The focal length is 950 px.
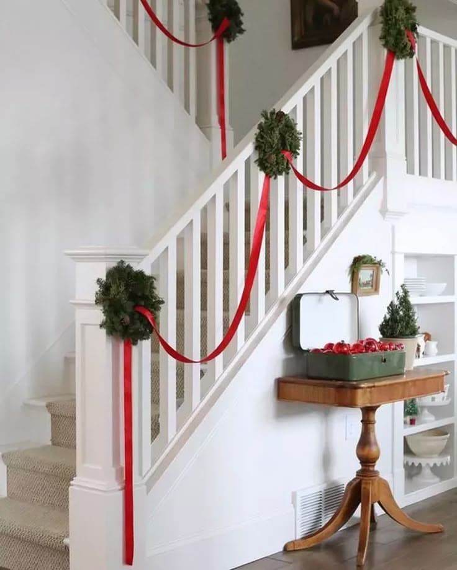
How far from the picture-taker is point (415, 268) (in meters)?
5.74

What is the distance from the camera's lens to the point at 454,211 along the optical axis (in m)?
5.46

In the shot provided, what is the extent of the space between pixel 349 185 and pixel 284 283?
2.42 feet

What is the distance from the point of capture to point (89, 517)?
3.44m

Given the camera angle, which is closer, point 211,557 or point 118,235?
point 211,557

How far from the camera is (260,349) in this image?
13.5ft

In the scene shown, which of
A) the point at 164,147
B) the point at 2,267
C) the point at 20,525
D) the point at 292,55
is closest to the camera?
the point at 20,525

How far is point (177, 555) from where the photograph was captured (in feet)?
12.1

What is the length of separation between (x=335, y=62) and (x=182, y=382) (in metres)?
1.71

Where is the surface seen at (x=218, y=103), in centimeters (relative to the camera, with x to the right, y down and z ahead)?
(-6, -112, 582)

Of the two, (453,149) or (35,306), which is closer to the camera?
(35,306)

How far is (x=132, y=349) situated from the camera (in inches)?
137

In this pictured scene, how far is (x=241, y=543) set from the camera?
397cm

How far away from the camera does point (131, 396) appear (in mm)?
3445

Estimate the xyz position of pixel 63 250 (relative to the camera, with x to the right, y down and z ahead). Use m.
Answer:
(-0.84, -0.18, 4.84)

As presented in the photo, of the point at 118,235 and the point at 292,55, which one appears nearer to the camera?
the point at 118,235

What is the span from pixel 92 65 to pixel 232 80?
2.33 metres

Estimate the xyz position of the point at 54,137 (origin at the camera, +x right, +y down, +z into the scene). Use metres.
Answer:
(-0.88, -0.75, 4.83)

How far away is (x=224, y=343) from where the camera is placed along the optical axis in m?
3.75

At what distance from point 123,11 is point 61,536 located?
2.99 meters

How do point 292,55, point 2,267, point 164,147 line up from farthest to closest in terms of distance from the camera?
point 292,55
point 164,147
point 2,267

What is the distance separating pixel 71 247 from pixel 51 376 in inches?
26.1

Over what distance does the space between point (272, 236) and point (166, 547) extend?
1.44 m
